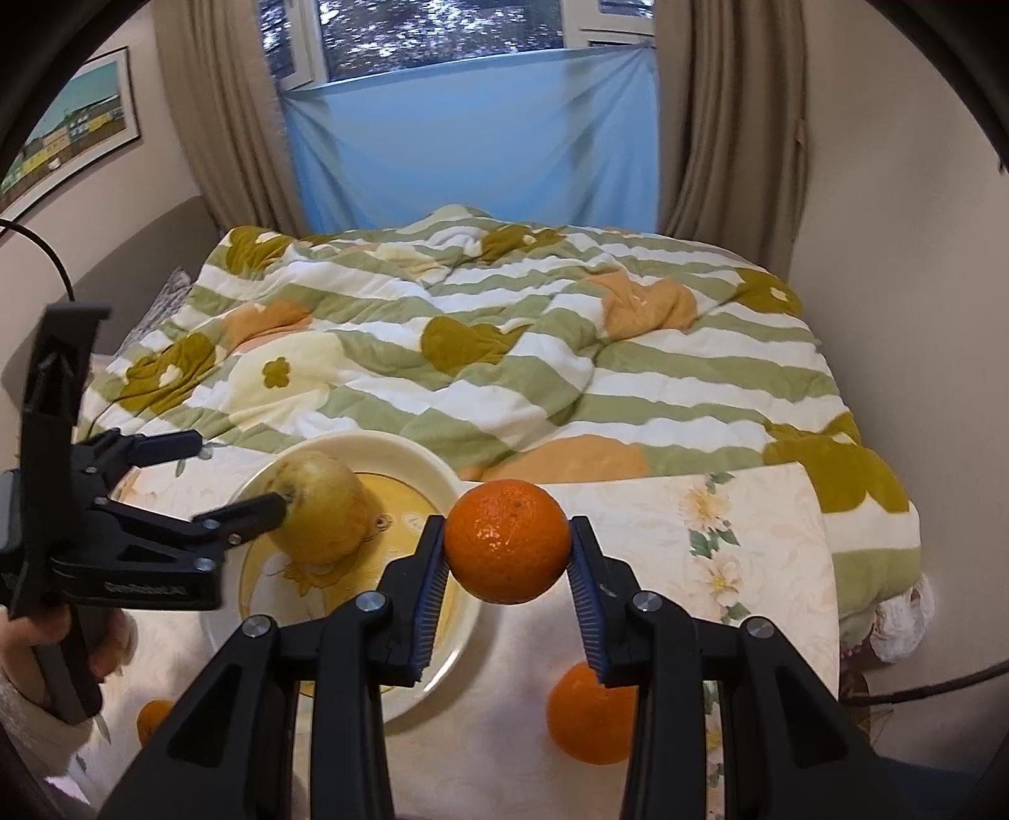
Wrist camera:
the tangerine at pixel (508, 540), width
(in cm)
3.6 cm
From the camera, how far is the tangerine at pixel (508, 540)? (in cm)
10.0 cm
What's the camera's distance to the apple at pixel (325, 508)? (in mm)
198 mm
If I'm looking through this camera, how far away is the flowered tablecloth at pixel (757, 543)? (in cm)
21.1 cm
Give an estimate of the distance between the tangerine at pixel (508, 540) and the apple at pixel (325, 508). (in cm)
14.2 cm
